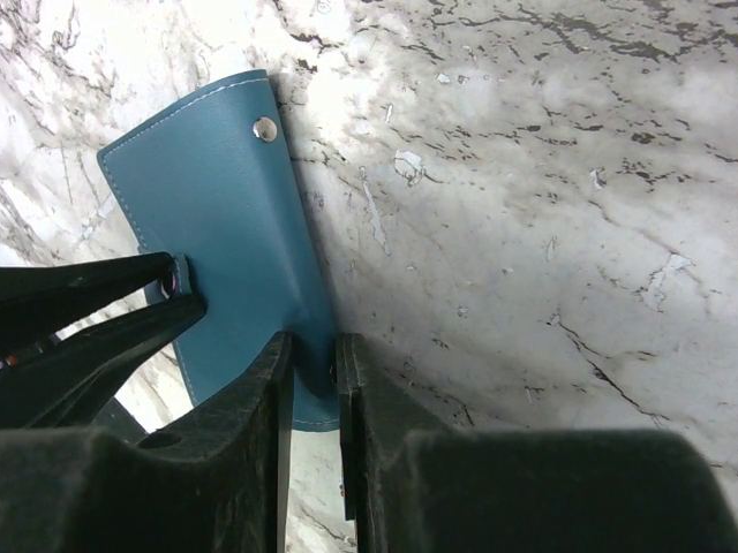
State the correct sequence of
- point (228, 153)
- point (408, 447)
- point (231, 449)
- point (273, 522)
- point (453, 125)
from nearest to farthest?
point (408, 447) < point (231, 449) < point (273, 522) < point (453, 125) < point (228, 153)

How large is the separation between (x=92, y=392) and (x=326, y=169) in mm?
96

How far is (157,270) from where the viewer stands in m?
0.156

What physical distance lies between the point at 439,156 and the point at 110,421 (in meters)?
0.298

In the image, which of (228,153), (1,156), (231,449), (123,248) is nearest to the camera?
(231,449)

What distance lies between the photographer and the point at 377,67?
4.62 inches

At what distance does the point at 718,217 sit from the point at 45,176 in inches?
11.33

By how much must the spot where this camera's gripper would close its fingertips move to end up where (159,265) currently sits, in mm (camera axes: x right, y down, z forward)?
(-52, -23, 7)

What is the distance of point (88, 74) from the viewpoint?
7.69 inches

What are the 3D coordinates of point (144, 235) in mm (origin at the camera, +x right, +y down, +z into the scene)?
(-77, -14, 168)

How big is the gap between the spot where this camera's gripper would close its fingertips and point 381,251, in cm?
3.4

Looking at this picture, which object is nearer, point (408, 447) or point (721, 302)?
point (408, 447)

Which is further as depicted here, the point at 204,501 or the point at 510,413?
the point at 510,413

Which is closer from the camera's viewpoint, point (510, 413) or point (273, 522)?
point (273, 522)

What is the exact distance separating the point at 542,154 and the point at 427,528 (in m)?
0.087

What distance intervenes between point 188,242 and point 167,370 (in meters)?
0.111

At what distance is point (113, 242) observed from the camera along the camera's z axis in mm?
230

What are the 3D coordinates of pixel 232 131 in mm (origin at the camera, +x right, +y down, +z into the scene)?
(-36, -38, 129)

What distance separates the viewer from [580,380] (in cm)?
11.3

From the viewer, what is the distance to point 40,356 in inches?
4.62

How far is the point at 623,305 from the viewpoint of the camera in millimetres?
102

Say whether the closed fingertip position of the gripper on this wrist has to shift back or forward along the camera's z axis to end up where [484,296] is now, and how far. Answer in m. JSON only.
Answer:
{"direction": "back", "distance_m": 0.028}

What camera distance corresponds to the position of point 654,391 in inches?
4.09

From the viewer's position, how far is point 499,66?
0.101 metres

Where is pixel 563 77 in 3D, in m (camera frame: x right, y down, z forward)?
(0.036, -0.037, 0.095)

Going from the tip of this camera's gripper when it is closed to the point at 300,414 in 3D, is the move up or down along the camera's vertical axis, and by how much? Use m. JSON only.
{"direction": "down", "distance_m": 0.024}

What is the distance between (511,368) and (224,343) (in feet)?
0.306
